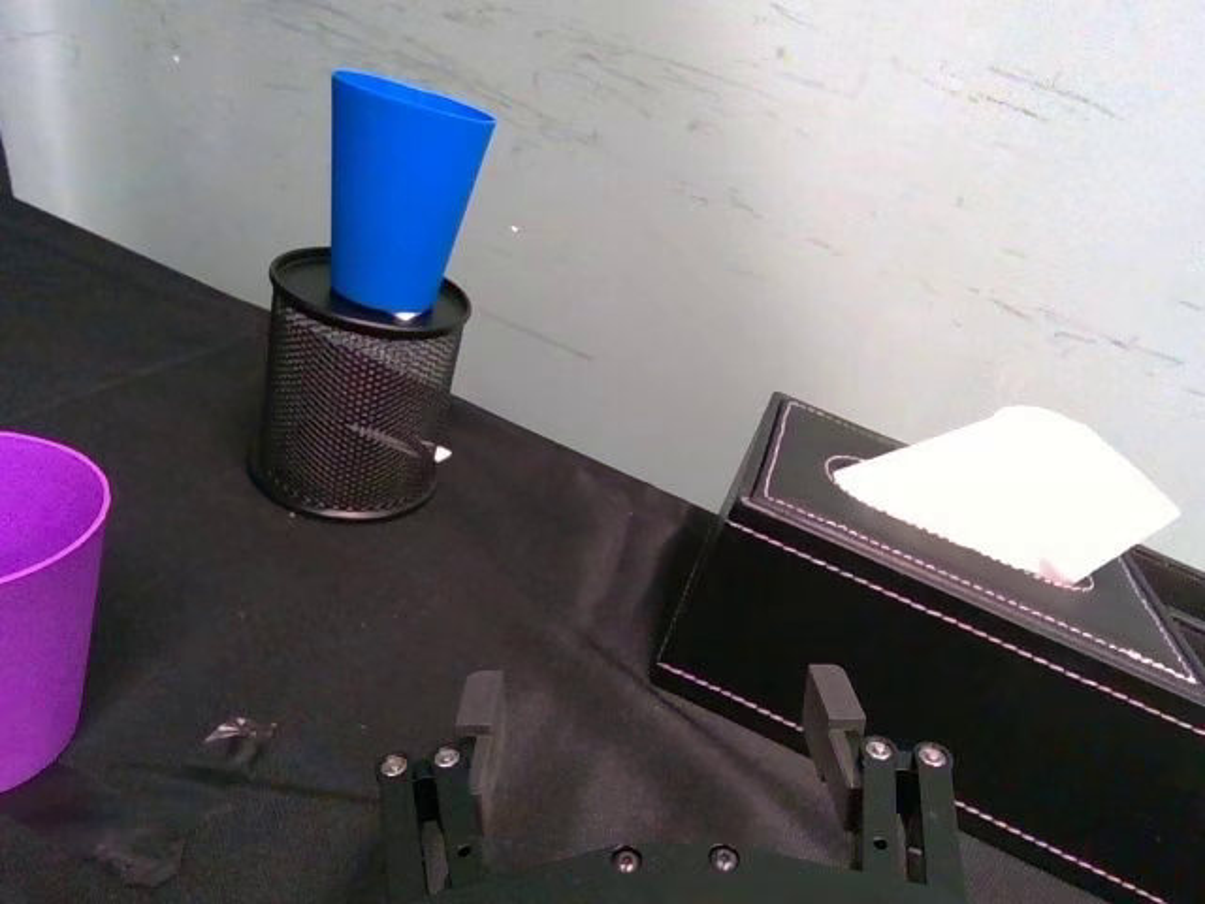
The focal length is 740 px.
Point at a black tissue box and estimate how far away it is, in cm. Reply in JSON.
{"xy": [940, 620], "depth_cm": 25.5}
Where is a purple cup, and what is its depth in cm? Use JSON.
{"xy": [40, 601], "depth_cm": 16.1}
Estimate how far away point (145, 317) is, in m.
0.432
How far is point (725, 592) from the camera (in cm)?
27.7
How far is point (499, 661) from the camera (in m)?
0.287
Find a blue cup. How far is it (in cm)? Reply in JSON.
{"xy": [398, 191], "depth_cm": 27.5}
